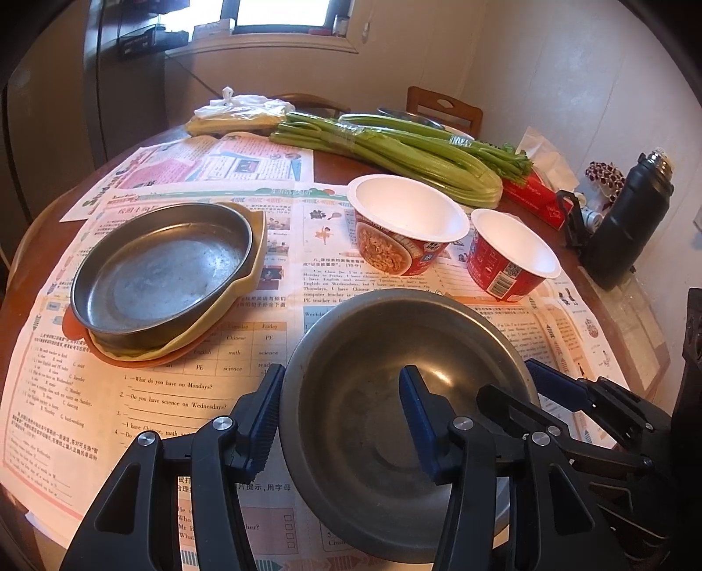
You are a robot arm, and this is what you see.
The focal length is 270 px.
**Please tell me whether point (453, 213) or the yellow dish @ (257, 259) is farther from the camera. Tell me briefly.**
Point (453, 213) is the more distant one.

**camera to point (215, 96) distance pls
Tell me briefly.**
I'd estimate 89.7 centimetres.

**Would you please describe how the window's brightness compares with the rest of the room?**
The window is very bright and washed out, while the rest of the room is dimmer.

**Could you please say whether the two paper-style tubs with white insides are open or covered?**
Both tubs are open at the top.

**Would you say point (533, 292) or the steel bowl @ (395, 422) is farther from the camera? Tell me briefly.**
Point (533, 292), by depth.

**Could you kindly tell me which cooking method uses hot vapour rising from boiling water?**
Steaming

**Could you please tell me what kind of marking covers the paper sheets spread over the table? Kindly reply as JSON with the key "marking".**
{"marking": "printed text and pictures"}

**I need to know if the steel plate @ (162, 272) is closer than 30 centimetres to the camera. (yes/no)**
Yes.

